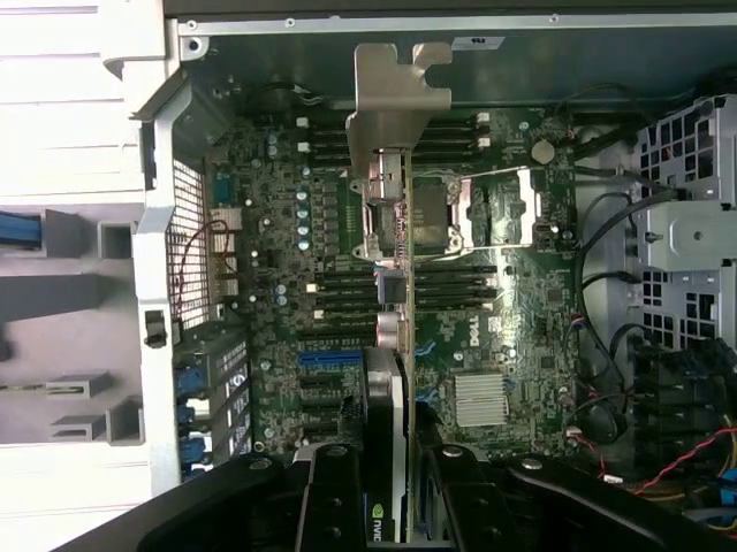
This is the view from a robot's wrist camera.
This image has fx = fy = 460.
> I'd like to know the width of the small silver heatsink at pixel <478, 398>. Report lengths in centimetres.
approx. 4.4 cm
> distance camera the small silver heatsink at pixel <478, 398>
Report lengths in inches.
approx. 15.2 in
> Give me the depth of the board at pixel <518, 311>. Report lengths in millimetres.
approx. 391 mm
